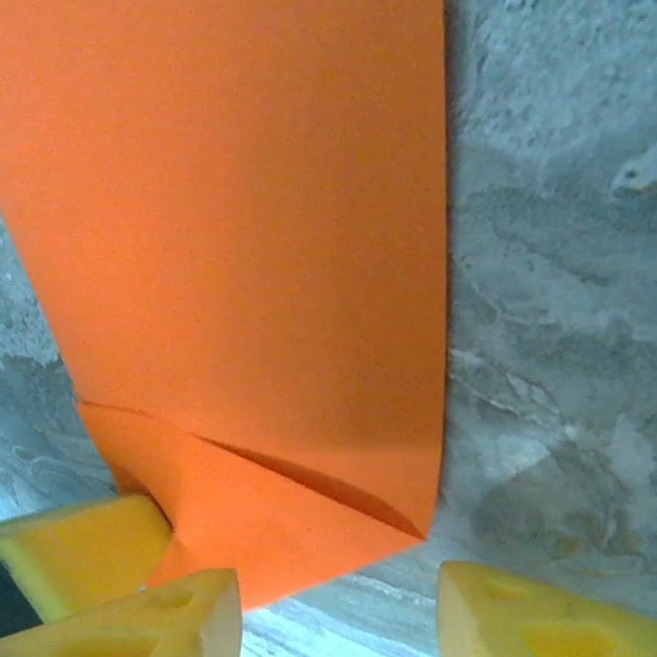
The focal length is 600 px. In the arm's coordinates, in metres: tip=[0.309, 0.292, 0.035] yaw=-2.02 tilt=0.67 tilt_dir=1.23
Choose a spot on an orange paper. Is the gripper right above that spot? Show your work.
Orange paper: pixel (214, 174)
Where the gripper would land: (397, 534)
Error right in the image: about -0.033 m
Error up in the image: about 0.059 m
Image right, in the arm's axes = (cos(yaw), sin(yaw)) = (cos(-2.02), sin(-2.02)) = (-0.434, -0.901)
Image up, in the arm's axes = (-sin(yaw), cos(yaw)) = (0.901, -0.434)
Move = error right * image right + error up * image up = -0.033 * (-0.434, -0.901) + 0.059 * (0.901, -0.434) = (0.067, 0.004) m
Goal = tip + move = (0.309, 0.292) + (0.067, 0.004) = (0.376, 0.296) m
Length of the move = sqrt(0.067^2 + 0.004^2) = 0.067 m
Lined up (within 0.02 m)? 0.067 >= 0.02, so no
